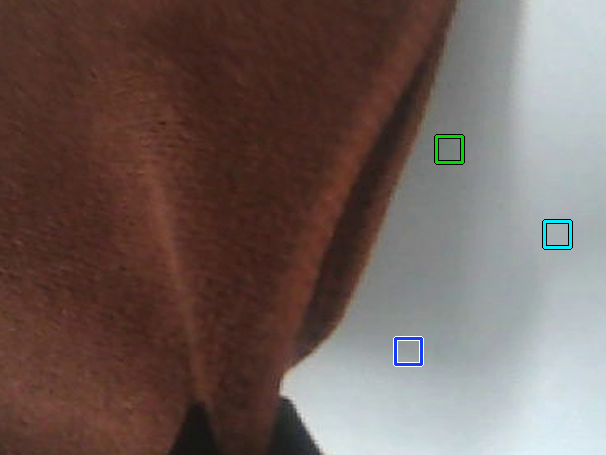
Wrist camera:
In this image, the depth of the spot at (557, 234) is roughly 0.16 metres.
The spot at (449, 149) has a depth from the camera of 0.16 metres.
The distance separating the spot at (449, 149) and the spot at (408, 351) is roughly 0.04 metres.
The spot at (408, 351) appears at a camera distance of 0.17 metres.
